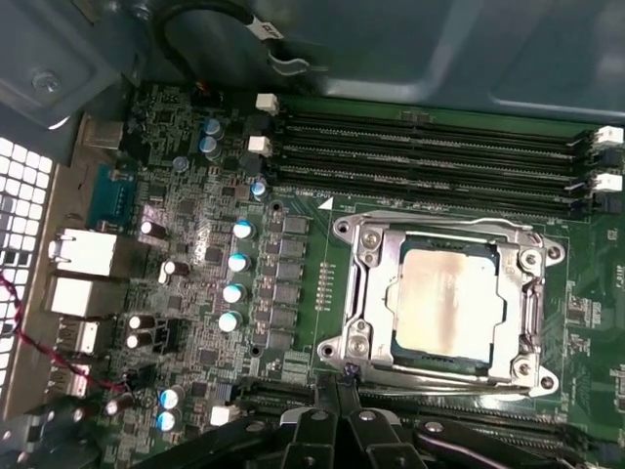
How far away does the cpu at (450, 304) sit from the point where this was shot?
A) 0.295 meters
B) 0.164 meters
B)
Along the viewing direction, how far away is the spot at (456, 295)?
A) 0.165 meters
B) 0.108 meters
A)
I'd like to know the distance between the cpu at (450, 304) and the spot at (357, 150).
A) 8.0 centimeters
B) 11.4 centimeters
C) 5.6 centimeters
A)
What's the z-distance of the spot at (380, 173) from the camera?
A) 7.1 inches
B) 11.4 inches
A)
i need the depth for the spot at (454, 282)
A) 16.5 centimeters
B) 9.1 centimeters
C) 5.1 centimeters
A)
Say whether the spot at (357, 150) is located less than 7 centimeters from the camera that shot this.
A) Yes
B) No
B)
